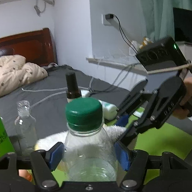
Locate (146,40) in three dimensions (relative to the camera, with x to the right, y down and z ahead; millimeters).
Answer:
(457, -517, 1121)

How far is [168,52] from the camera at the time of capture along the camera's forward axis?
0.611 ft

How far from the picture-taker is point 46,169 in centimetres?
6.8

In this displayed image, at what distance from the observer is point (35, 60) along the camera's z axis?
6.034ft

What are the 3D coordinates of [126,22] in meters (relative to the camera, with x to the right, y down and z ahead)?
(0.284, -0.696, 1.130)

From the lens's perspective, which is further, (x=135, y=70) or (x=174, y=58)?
(x=135, y=70)

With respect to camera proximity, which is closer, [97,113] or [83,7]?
[97,113]

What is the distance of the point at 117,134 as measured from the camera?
0.190m

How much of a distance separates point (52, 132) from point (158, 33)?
1.275 meters

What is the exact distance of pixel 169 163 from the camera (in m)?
0.079

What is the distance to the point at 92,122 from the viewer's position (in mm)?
109

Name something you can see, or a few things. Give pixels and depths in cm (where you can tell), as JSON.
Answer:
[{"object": "dark green cap", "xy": [84, 111], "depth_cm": 10.5}, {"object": "cloth", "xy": [50, 141]}, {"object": "clear plastic bottle", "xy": [90, 150]}]

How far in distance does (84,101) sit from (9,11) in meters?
2.294

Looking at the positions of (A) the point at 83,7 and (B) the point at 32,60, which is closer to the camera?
(A) the point at 83,7

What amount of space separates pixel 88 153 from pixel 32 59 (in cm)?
202.9

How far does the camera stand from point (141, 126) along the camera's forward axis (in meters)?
0.175

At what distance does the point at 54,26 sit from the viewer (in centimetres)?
192.6

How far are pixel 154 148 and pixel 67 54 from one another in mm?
1554
